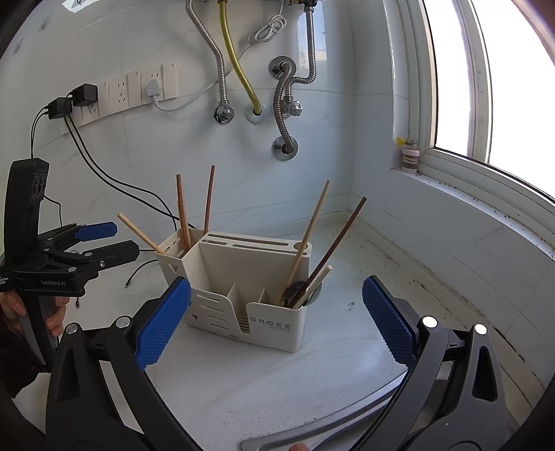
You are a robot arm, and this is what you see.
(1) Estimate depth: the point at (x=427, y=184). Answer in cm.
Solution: Approximately 36.2 centimetres.
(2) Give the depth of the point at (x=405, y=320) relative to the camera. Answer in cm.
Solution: Depth: 6.8 centimetres.
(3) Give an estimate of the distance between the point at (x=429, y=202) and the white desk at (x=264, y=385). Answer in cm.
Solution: About 45.6 centimetres.
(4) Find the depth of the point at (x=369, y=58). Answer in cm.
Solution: Approximately 39.8 centimetres.
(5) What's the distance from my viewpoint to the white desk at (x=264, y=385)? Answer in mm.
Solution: Somewhere near 241 millimetres.
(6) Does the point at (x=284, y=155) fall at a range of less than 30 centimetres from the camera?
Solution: no
